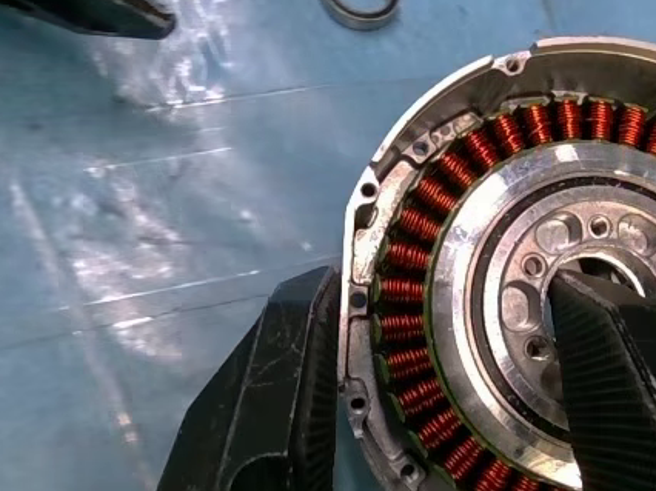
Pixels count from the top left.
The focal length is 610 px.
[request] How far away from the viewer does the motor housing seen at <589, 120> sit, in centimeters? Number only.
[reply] 10.3
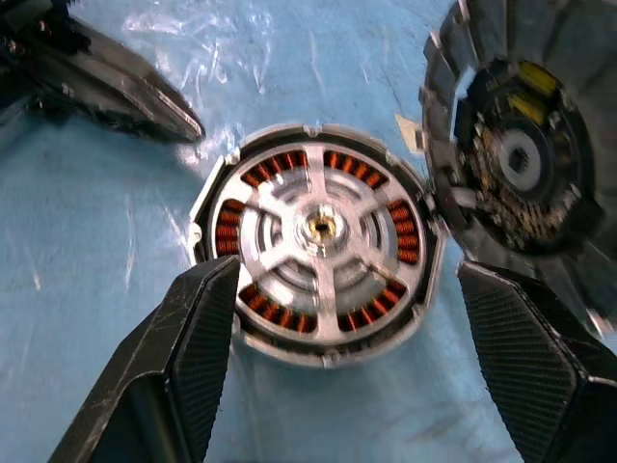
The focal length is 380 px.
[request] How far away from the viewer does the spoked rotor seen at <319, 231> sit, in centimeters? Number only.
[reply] 13.5
